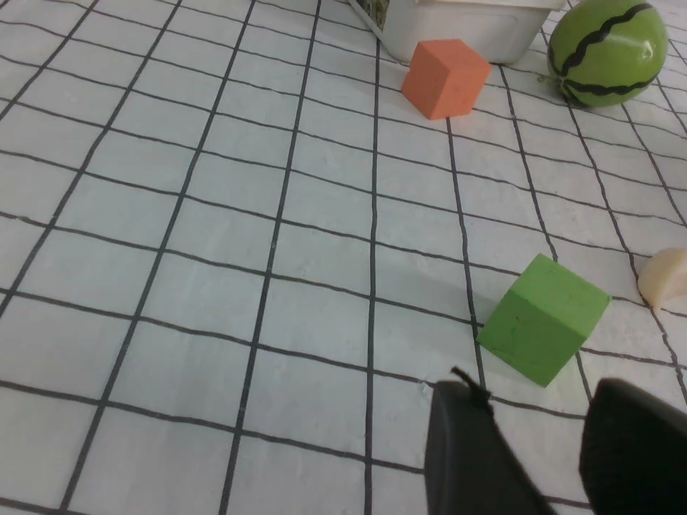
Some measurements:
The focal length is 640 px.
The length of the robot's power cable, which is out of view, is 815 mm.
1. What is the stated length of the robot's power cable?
The stated length of the robot's power cable is 815 mm.
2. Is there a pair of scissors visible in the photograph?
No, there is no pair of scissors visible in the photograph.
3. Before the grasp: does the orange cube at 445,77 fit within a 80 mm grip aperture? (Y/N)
Y
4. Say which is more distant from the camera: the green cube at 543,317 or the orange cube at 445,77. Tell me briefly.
The more distant is the orange cube.
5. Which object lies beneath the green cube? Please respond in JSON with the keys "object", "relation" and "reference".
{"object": "white cloth with a dark grid pattern", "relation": "under", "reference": "green cube"}
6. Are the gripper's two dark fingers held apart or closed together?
The gripper's two dark fingers are held apart.
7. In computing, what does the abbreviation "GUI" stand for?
Graphical user interface
